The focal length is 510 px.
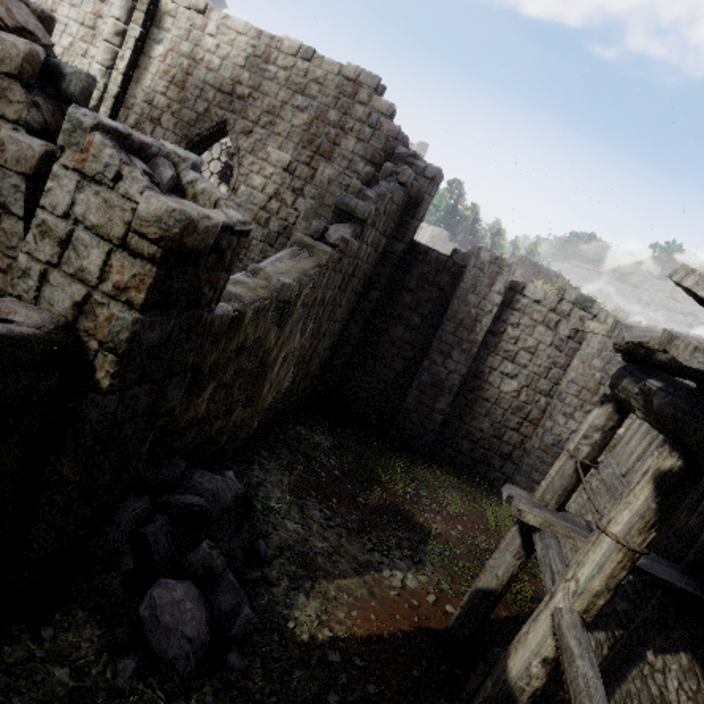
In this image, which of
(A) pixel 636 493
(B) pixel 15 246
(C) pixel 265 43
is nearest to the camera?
(A) pixel 636 493

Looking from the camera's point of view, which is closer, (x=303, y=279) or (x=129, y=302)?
(x=129, y=302)

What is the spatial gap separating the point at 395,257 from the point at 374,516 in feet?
22.9

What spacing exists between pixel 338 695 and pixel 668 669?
411cm

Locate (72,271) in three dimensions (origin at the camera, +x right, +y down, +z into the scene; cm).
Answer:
(-253, -74, 475)

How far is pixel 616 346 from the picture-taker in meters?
6.63

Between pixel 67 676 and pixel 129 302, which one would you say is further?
pixel 67 676

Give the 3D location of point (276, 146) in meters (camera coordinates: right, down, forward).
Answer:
(-2.12, -5.88, 14.44)

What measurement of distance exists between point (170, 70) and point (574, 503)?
16233mm

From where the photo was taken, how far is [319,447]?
39.3 feet

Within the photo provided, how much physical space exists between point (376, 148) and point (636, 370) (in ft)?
33.0

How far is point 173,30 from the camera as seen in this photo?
48.9ft

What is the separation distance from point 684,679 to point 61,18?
70.4ft

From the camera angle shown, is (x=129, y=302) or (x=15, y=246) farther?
(x=15, y=246)

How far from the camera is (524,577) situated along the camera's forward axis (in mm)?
10709

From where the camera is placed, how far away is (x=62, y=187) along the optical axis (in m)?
4.70

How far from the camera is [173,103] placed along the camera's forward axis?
15151mm

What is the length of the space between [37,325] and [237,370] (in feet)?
14.0

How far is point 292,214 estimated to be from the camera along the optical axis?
1453 centimetres

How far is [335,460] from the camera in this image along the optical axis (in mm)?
12206

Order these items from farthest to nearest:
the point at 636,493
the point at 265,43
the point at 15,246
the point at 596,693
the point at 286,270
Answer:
the point at 265,43, the point at 286,270, the point at 15,246, the point at 636,493, the point at 596,693

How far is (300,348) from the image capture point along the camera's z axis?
1129 centimetres

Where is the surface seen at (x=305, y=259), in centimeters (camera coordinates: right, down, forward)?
(-88, -179, 973)
